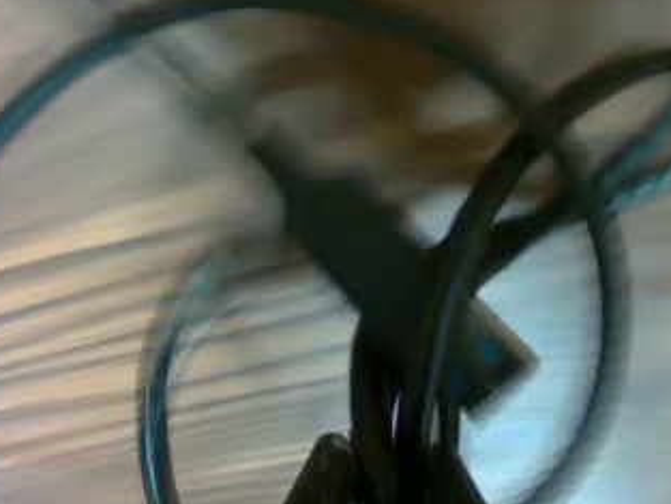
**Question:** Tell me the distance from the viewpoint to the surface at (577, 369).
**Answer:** 145 millimeters.

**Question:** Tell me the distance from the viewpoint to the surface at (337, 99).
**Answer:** 120 millimeters.

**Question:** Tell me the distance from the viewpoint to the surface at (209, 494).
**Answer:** 178 millimeters.

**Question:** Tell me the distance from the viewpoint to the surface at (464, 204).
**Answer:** 120 millimeters.

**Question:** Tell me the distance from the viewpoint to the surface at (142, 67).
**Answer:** 121 millimeters.

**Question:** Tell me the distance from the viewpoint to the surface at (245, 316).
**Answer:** 147 millimeters.

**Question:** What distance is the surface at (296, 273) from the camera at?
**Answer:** 140 millimeters.

